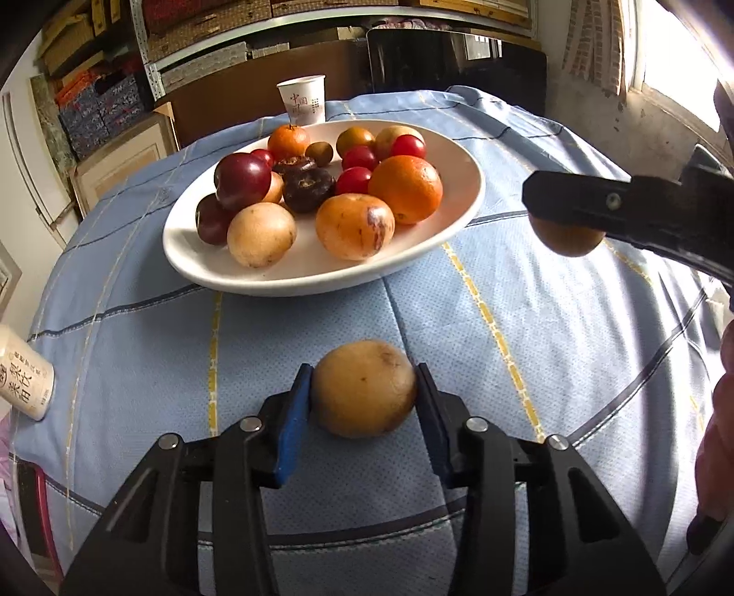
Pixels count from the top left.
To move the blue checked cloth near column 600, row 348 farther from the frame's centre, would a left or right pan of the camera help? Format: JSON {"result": "left"}
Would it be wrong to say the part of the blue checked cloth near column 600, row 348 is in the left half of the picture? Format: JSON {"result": "yes"}
